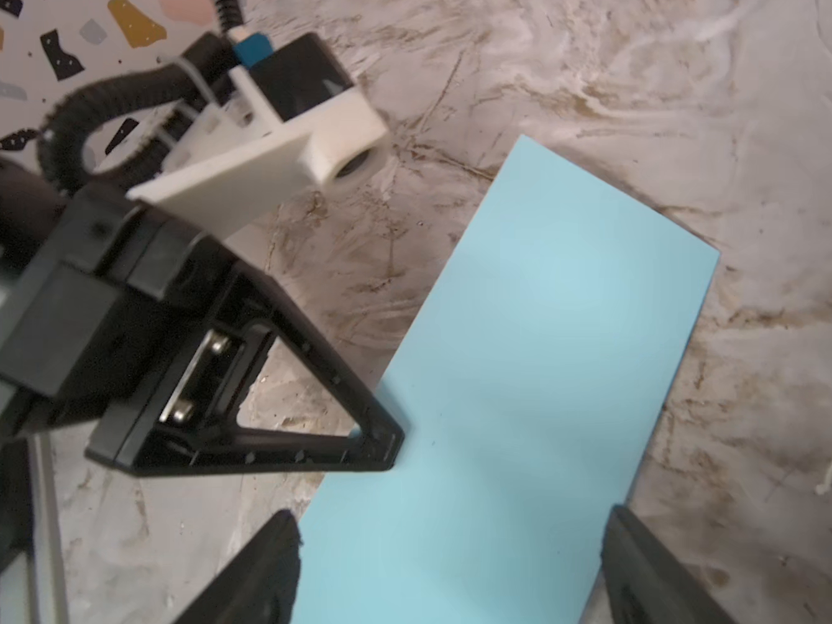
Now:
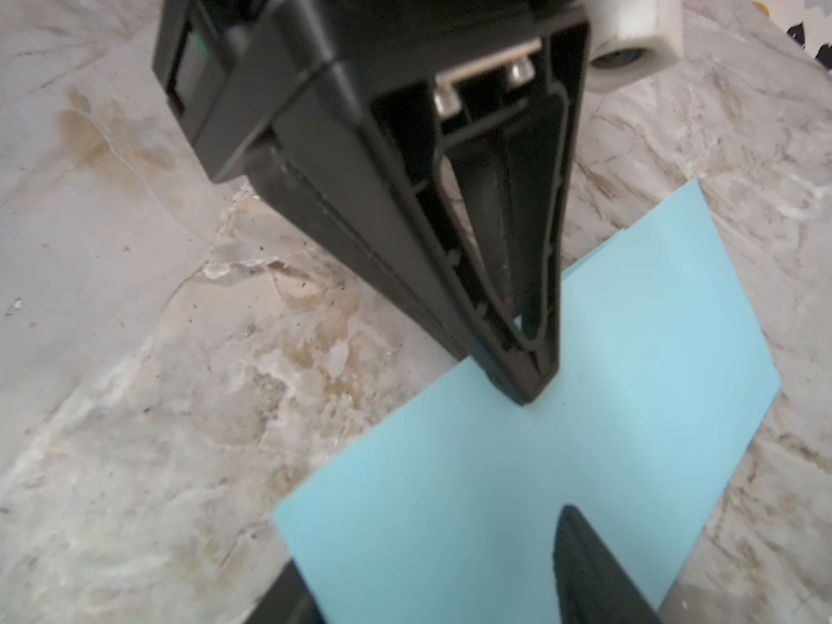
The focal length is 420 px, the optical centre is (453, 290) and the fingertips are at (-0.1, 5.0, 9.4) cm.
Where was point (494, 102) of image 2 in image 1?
[225, 356]
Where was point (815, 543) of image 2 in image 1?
[788, 415]
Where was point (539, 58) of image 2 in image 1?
[222, 330]
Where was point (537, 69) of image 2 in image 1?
[227, 334]
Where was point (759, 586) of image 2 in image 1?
[721, 488]
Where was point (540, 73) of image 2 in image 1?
[230, 335]
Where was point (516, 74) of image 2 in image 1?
[218, 346]
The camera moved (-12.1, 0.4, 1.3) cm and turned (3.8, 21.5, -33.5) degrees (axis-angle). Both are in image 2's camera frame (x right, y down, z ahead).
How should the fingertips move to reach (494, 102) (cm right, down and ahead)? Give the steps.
Same point in image 1: (225, 356)
Lens distortion: small
With the camera's turn undone = (225, 356) rotated by (-3.8, -21.5, 33.5) degrees = (-46, 167)
Shift in x = -46 − 494 = -540 px
Pixels from centre = -46 − 453 = -499 px
Depth = (focal length × move right − pixels from centre × move ahead) ÷ shift = (420 × (-12.1) − (-499) × 1.3) ÷ (-540) = (-5082 − (-648.7)) ÷ (-540) = -4433.3 ÷ (-540) = 8.2 cm
Right of the camera ≈ 0.8 cm
Down from the camera ≈ -3.4 cm
From the fingertips = (right, down, depth) − fingertips = (0.8, -3.4, 8.2) − (-0.1, 5.0, 9.4) = (0.9, -8.4, -1.2) cm
If I closed now, would that point be between the fingertips? no
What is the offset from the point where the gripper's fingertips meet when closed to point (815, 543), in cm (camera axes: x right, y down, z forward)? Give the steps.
Same point in image 1: (788, 415)
Lens distortion: small
With the camera's turn undone = (788, 415) rotated by (-3.8, -21.5, 33.5) degrees = (487, 527)
Shift in x = 487 − 815 = -328 px
Pixels from centre = 487 − 453 = 34 px
Depth = (focal length × move right − pixels from centre × move ahead) ÷ shift = (420 × (-12.1) − 34 × 1.3) ÷ (-328) = (-5082 − 44.2) ÷ (-328) = -5126.2 ÷ (-328) = 15.6 cm
Right of the camera ≈ 13.5 cm
Down from the camera ≈ 8.8 cm
From the fingertips = (right, down, depth) − fingertips = (13.5, 8.8, 15.6) − (-0.1, 5.0, 9.4) = (13.6, 3.8, 6.2) cm
If I closed now, would that point be between the fingertips? no
